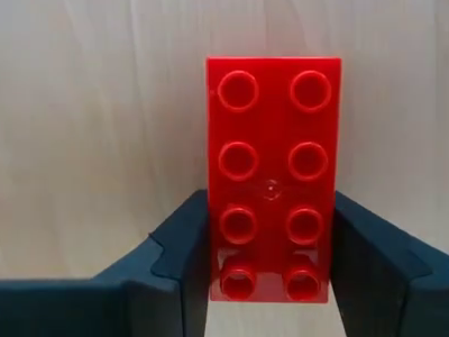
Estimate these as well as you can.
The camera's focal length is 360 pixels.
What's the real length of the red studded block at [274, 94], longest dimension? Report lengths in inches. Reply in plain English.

The real-world length of the red studded block at [274, 94] comes to approximately 2.4 in.

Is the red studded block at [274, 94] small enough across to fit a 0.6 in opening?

No.

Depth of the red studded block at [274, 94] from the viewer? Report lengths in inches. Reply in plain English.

The z-distance from the camera to the red studded block at [274, 94] is 3.3 in.

